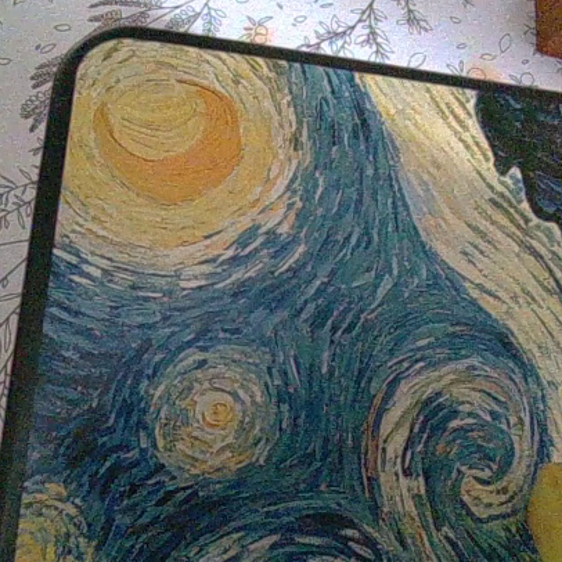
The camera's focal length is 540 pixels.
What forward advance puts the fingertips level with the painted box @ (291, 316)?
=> The painted box @ (291, 316): 1.2 centimeters.
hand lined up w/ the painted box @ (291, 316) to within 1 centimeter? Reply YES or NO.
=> NO
